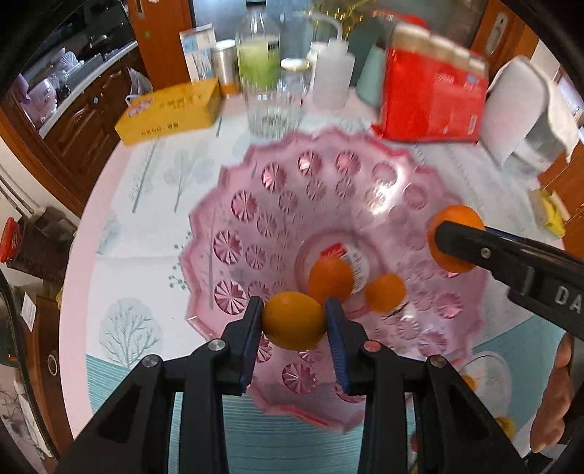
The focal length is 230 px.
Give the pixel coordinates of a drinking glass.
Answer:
[272,106]

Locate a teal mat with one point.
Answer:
(281, 444)

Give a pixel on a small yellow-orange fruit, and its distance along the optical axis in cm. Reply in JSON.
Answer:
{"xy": [294, 321], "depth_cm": 10.2}

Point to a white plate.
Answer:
(485,379)

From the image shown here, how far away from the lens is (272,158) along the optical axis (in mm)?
211

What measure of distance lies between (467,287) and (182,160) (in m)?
0.382

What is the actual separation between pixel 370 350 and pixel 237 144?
0.308m

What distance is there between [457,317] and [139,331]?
1.054 ft

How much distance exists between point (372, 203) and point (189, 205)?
21.5cm

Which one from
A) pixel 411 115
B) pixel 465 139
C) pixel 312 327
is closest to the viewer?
pixel 312 327

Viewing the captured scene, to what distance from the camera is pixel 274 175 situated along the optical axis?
21.7cm

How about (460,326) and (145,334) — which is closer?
(460,326)

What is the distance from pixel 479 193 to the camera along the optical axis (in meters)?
0.290

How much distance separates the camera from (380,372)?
6.1 centimetres

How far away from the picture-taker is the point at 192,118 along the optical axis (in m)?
0.284

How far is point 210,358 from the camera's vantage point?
0.222ft

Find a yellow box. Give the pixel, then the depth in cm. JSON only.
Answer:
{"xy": [172, 107], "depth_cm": 26.6}

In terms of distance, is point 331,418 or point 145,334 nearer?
point 331,418

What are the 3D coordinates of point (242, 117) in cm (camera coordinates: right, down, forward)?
(-7.9, -21.4, 32.0)

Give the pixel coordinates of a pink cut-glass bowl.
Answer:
(276, 204)

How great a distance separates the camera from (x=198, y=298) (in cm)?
14.9

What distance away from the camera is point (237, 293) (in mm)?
177

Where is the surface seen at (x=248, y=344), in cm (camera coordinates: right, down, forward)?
(-1.6, 3.8, 8.0)
